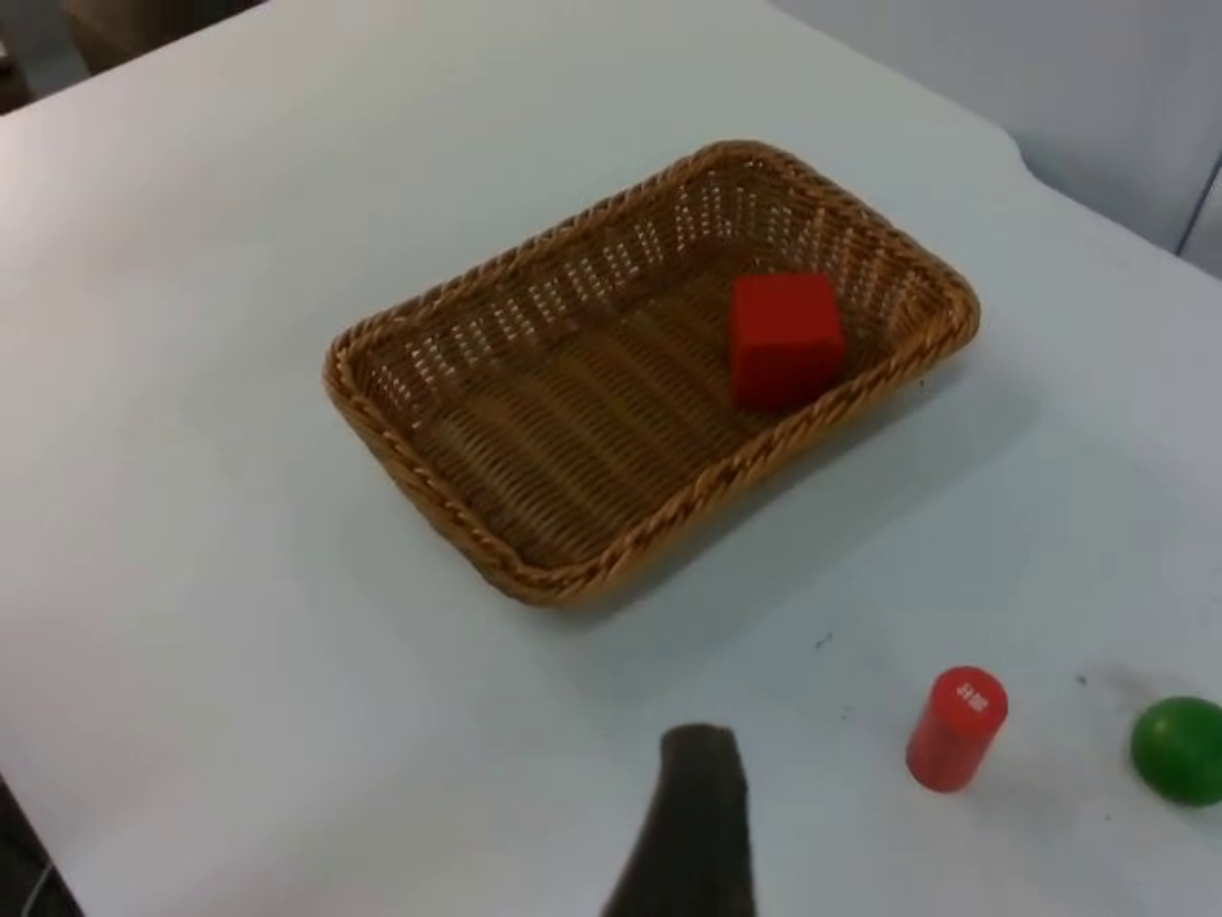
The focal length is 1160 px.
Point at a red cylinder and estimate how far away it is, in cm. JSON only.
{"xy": [965, 707], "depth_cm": 44.9}
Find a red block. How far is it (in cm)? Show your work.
Pixel: (787, 339)
Endpoints: (730, 344), (842, 339)
Apparent span = √((842 − 730)² + (344 − 339)²) = 112 px
Actual span ≈ 5.4 cm
Depth = focal length × actual span ÷ apparent span = 1160 × 5.4 ÷ 112 = 55.9 cm
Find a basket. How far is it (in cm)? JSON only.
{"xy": [541, 400], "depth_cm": 61.2}
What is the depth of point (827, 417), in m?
0.541
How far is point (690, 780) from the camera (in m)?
0.102
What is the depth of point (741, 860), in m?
0.091
